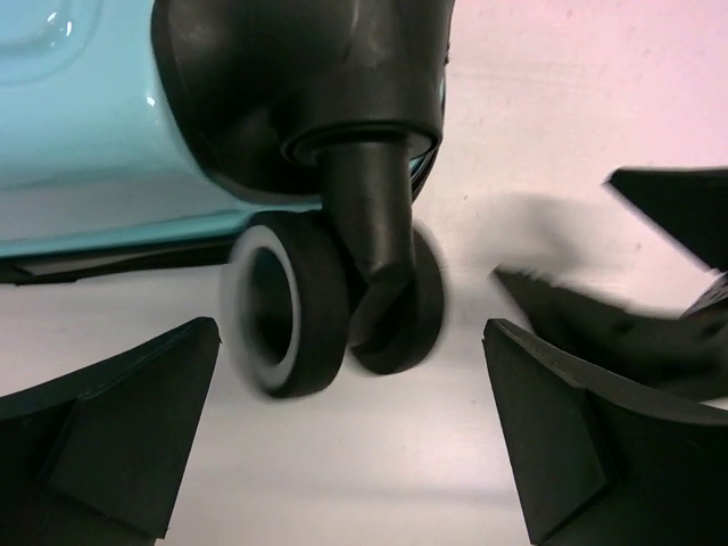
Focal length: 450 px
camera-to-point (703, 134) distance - 33.0 centimetres
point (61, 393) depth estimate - 8.4 centimetres
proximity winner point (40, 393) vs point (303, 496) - point (40, 393)
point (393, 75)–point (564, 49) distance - 29.0 centimetres
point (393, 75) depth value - 11.2 centimetres
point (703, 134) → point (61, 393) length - 42.5 centimetres
